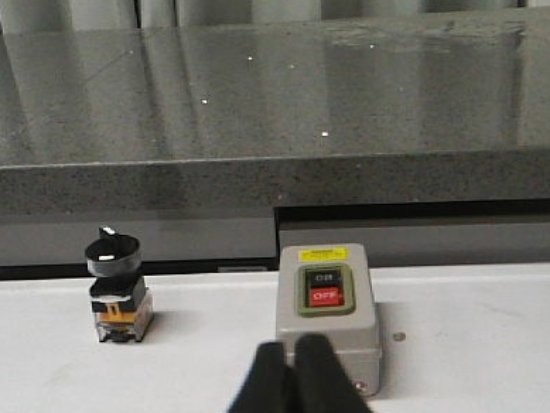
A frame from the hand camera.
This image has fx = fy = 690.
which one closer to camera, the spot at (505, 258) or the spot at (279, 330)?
spot at (279, 330)

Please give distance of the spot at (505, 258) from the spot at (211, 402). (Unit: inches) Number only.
10.2

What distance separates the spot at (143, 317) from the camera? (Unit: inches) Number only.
18.6

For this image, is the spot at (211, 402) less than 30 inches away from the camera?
yes

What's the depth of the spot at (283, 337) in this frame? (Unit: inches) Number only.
15.1

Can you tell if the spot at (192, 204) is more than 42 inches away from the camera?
no

